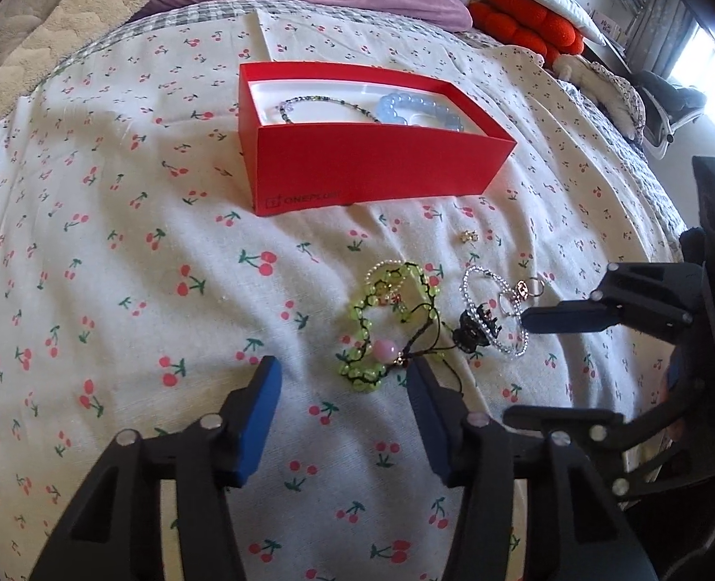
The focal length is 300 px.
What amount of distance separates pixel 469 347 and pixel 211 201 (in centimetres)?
15.5

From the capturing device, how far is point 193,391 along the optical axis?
0.341 feet

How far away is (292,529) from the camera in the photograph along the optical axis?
0.291 feet

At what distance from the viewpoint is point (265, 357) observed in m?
0.115

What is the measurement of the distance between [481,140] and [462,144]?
0.054 feet

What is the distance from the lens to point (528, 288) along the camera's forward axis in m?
0.183

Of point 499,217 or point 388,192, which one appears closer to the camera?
point 388,192

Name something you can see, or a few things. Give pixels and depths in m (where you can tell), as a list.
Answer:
- black charm (485, 318): 0.148 m
- pink bead (386, 352): 0.139 m
- pale blue bead bracelet (419, 105)
- thin beaded necklace (325, 102)
- red open box (368, 163): 0.149 m
- small gold earring (468, 236): 0.184 m

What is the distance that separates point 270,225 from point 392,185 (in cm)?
7.6

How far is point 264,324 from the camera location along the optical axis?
0.126 meters

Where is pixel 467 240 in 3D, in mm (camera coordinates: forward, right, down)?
(184, 72, -33)

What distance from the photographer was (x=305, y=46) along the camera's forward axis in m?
0.252

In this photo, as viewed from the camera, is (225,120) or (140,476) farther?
(225,120)

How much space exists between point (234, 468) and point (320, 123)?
133mm

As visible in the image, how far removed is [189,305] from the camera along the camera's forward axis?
11.9 cm

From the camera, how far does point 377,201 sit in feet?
0.584

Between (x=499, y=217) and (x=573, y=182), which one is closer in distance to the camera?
(x=499, y=217)

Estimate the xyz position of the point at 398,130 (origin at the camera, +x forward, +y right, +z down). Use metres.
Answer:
(0.135, 0.022, -0.081)
